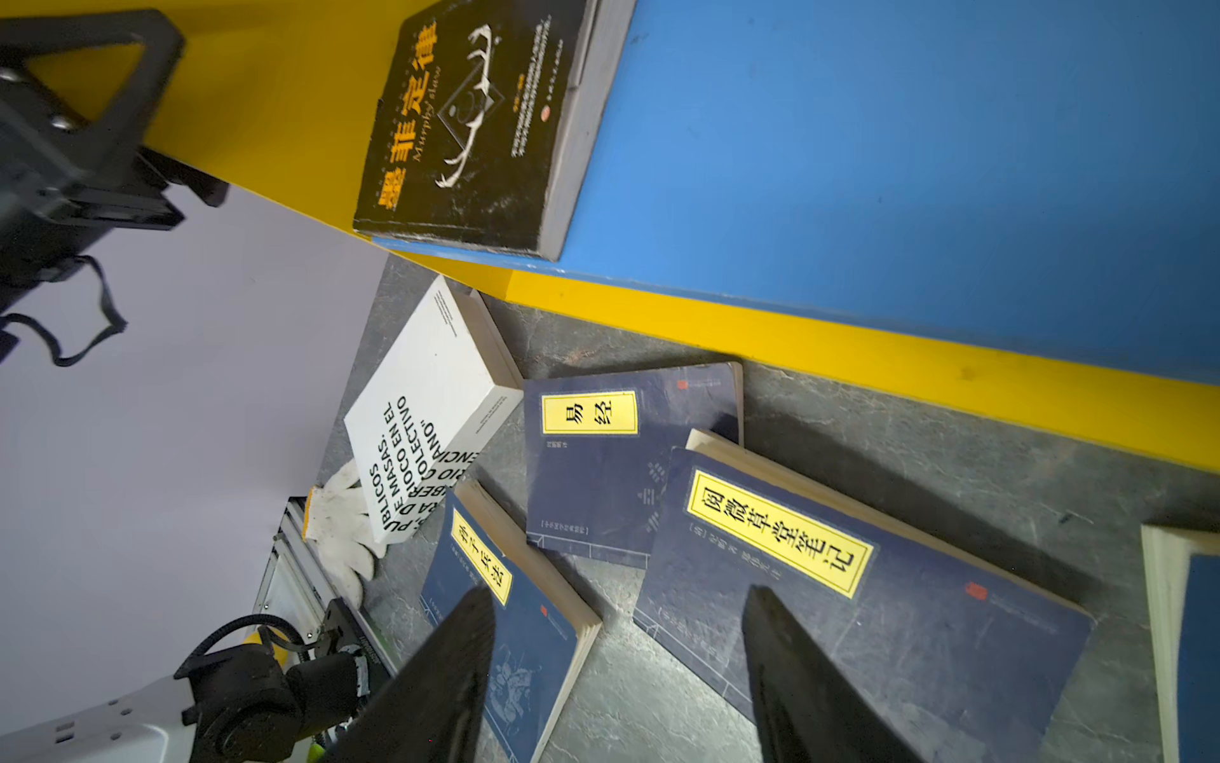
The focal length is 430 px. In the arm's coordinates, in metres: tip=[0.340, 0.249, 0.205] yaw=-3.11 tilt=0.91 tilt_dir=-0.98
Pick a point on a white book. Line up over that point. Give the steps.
White book: at (438, 398)
Spot straight below the gripper: (792, 541)
Error right in the picture ≈ -0.310 m
Error up in the picture ≈ 0.108 m
Picture right, in the arm's axes = (cos(yaw), sin(yaw)) = (cos(-3.11), sin(-3.11)) = (-1.000, -0.032)
Picture up, in the arm's axes = (-sin(yaw), cos(yaw)) = (0.032, -1.000)
Move = error right × picture right + error up × picture up = -0.310 × (-1.000, -0.032) + 0.108 × (0.032, -1.000) = (0.313, -0.098) m
Target = tip + move = (0.340, 0.249) + (0.313, -0.098) = (0.653, 0.151) m
Distance to move = √(0.313² + (-0.098)²) = 0.328 m
Lined up before the move (within 0.02 m)? 0.328 ≥ 0.02, so no
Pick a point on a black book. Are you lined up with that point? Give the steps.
Black book: at (502, 70)
Spot straight below the gripper: (792, 541)
Error right in the picture ≈ -0.083 m
Error up in the picture ≈ 0.217 m
Picture right, in the arm's axes = (cos(yaw), sin(yaw)) = (cos(-3.11), sin(-3.11)) = (-1.000, -0.032)
Picture up, in the arm's axes = (-sin(yaw), cos(yaw)) = (0.032, -1.000)
Move = error right × picture right + error up × picture up = -0.083 × (-1.000, -0.032) + 0.217 × (0.032, -1.000) = (0.090, -0.214) m
Target = tip + move = (0.340, 0.249) + (0.090, -0.214) = (0.430, 0.035) m
Distance to move = √(0.090² + (-0.214)²) = 0.232 m
Lined up (within 0.02 m)? 0.232 ≥ 0.02, so no
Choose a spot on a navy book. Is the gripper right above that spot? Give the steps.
Navy book: at (607, 425)
Spot straight below the gripper: (792, 541)
Error right in the picture ≈ -0.131 m
Error up in the picture ≈ 0.072 m
Picture right, in the arm's axes = (cos(yaw), sin(yaw)) = (cos(-3.11), sin(-3.11)) = (-1.000, -0.032)
Picture up, in the arm's axes = (-sin(yaw), cos(yaw)) = (0.032, -1.000)
Move = error right × picture right + error up × picture up = -0.131 × (-1.000, -0.032) + 0.072 × (0.032, -1.000) = (0.133, -0.068) m
Target = tip + move = (0.340, 0.249) + (0.133, -0.068) = (0.473, 0.181) m
Distance to move = √(0.133² + (-0.068)²) = 0.149 m
Lined up (within 0.02 m)? 0.149 ≥ 0.02, so no
